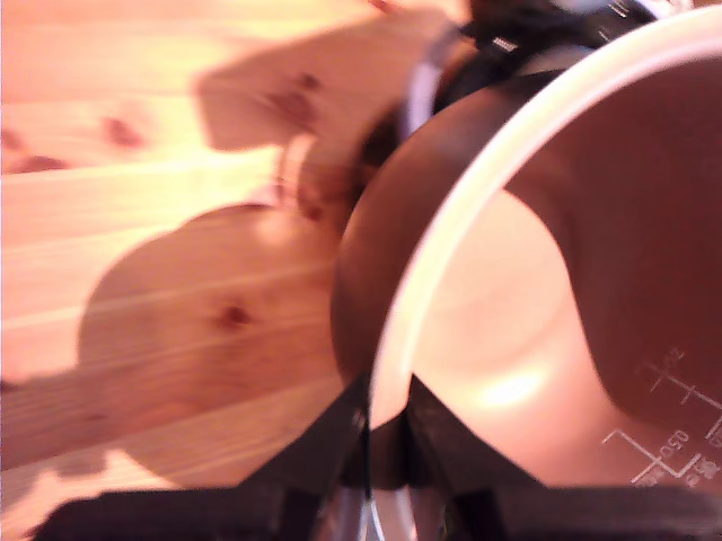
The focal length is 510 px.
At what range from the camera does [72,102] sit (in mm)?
358

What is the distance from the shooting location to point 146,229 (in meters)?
0.369

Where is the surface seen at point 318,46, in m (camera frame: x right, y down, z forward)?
(-0.039, -0.189, 0.437)

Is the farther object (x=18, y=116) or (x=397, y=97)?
(x=397, y=97)

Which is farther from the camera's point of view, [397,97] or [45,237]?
[397,97]

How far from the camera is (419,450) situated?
0.098m

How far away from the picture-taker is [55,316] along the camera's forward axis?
0.341 meters

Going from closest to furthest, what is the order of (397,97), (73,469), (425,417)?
(425,417), (73,469), (397,97)

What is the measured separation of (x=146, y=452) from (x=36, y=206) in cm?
18.2

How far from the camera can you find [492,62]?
0.926ft

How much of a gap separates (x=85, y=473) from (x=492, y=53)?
365mm

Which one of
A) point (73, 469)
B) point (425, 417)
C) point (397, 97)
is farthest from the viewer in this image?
point (397, 97)

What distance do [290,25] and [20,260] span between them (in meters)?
0.273

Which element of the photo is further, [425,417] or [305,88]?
[305,88]

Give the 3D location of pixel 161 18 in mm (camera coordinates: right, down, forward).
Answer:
(-153, -189, 388)

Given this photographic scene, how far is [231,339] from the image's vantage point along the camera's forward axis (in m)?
0.384

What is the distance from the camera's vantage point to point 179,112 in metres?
0.386

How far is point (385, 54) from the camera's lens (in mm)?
462

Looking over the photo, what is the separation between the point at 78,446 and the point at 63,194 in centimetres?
17.0

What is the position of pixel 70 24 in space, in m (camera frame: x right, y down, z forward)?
(-0.209, -0.174, 0.363)

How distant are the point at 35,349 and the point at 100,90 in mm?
185

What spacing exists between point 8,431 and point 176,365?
106 mm

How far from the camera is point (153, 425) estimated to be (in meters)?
0.358
